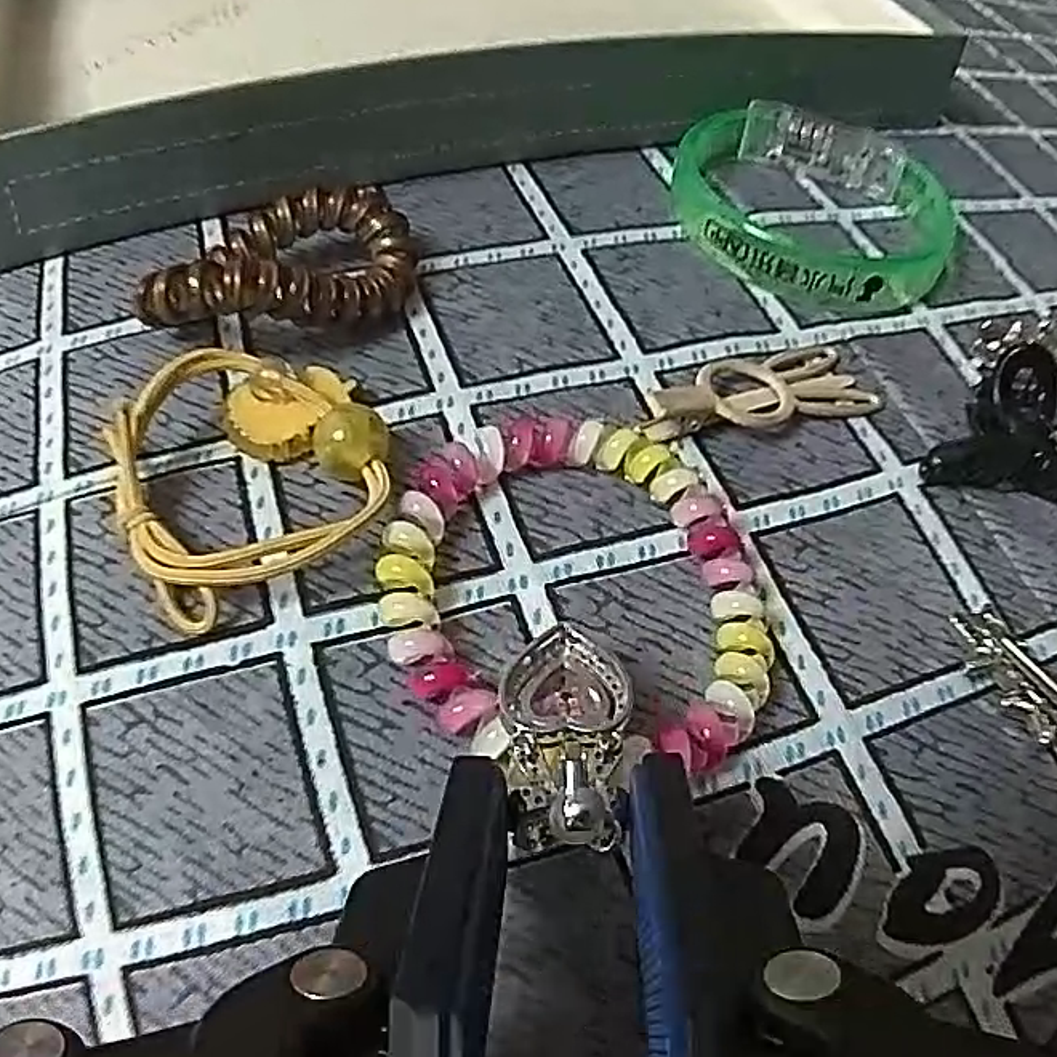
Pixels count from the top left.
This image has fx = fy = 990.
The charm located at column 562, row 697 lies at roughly 5.8 inches from the camera.
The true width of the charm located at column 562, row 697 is 0.7 inches.
